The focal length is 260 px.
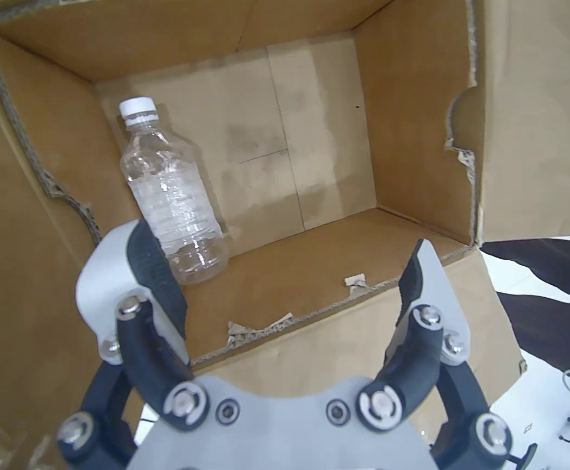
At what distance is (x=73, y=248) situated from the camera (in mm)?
144

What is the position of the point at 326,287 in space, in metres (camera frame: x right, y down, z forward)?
(0.038, 0.047, 0.234)

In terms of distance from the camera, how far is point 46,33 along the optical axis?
0.129 m

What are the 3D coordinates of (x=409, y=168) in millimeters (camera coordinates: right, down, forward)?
(139, -74, 284)

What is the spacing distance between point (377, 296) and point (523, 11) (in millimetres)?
233

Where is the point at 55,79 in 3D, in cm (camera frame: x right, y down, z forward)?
(-16.0, -10.8, 16.6)

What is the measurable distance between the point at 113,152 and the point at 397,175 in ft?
1.006

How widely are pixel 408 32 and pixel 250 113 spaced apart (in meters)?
0.172

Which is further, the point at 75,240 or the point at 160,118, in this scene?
the point at 160,118

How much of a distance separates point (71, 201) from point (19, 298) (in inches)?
2.87

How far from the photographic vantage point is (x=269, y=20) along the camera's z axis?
8.12 inches

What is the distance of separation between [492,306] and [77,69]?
1.321 feet

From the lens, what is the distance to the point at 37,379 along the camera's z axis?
9.7 centimetres

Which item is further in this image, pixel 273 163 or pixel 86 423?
pixel 273 163

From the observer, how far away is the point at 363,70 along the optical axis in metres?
0.301

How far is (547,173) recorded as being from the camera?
19.6cm

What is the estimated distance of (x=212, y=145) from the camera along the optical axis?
0.946 feet

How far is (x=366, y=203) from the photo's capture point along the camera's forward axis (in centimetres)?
36.9

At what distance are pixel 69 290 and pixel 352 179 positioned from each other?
318 millimetres

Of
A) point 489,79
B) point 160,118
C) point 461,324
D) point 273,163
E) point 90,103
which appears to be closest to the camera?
point 461,324

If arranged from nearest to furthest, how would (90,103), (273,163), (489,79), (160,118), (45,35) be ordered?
(45,35) < (489,79) < (90,103) < (160,118) < (273,163)

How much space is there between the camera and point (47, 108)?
150mm

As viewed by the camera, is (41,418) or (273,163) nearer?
(41,418)
